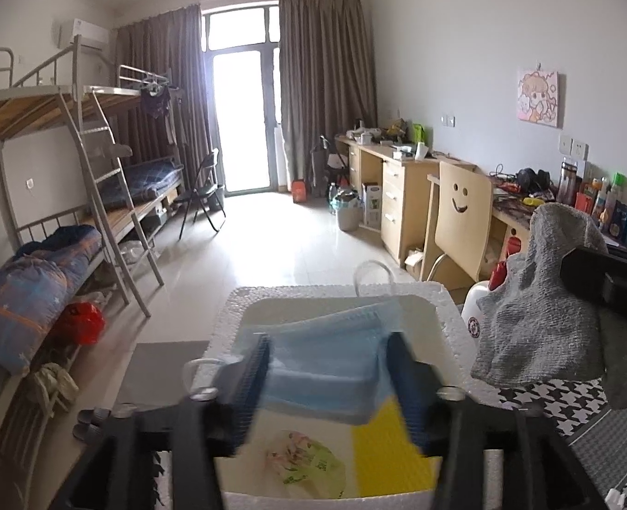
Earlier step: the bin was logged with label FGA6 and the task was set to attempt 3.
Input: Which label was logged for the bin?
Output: The bin was logged with label FGA6.
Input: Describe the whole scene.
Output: A dorm-like room has metal bunk beds on the left, cluttered desks on the right and a bright glass door with curtains at the back. In the foreground, black gripper jaws are at a light blue face mask above an open white foam box. A grey cloth hangs on the right.
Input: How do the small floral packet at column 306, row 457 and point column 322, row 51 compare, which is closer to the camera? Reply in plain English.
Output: Between the small floral packet at column 306, row 457 and point column 322, row 51, the one that comes first in depth is the small floral packet at column 306, row 457.
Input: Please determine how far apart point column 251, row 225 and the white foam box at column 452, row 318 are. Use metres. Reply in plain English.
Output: The vector from point column 251, row 225 to the white foam box at column 452, row 318 has a length of 2.72 meters.
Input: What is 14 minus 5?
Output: 14 minus 5 is 9.
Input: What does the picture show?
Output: A gripper with a blue face mask between its jaws over a white foam box in a room with bunk beds and desks.
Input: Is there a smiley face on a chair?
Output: Yes, on the chair back.
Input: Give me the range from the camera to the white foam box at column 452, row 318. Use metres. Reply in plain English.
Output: The camera sees the white foam box at column 452, row 318 at a depth of 0.18 meters.
